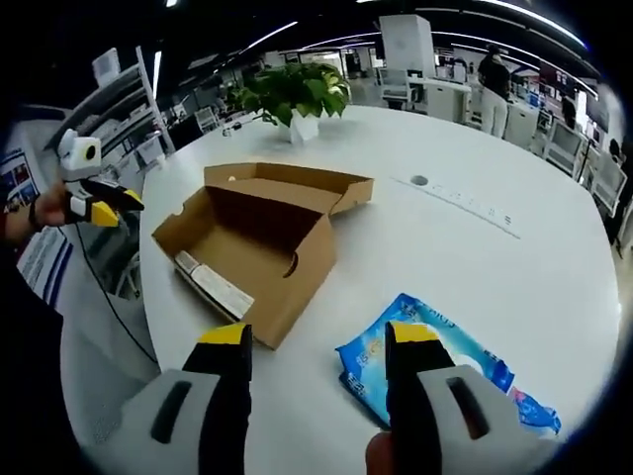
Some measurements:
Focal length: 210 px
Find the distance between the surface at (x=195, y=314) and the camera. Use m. approx. 0.274 m
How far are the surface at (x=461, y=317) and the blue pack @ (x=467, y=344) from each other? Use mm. approx. 63 mm
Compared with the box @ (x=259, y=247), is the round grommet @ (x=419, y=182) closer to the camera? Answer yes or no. no
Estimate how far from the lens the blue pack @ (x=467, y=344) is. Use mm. approx. 145 mm
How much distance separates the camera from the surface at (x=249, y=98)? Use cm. approx. 54.1 cm
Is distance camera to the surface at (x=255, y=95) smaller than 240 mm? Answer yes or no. no
